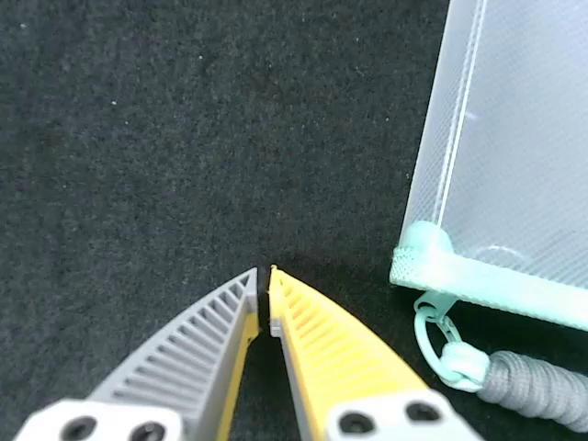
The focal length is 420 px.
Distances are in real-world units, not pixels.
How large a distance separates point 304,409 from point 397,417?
0.064ft

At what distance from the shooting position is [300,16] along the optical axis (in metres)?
0.139

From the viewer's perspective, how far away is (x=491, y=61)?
140 millimetres

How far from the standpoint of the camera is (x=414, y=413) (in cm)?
7.3

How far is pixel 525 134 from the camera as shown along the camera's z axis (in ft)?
0.453

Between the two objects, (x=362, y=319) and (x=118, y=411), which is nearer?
(x=118, y=411)

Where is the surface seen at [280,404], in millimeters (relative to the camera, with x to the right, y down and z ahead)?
(-1, 60, 133)

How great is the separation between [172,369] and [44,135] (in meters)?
0.095

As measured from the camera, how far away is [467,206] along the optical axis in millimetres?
136

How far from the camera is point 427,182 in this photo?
0.136 m

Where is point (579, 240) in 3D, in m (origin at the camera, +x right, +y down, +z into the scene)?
(0.096, 0.008, 0.137)

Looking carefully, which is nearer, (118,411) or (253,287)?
(118,411)

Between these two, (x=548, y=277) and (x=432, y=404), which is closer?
(x=432, y=404)

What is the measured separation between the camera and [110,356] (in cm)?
13.4

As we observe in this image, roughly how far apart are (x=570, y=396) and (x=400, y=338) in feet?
0.162

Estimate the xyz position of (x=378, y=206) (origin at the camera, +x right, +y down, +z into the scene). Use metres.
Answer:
(0.031, -0.003, 0.136)

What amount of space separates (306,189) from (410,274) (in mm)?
42

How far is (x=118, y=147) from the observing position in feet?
0.450

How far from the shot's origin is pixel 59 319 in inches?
5.27

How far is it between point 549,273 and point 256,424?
0.345 ft

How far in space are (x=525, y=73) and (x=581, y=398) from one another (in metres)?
0.102
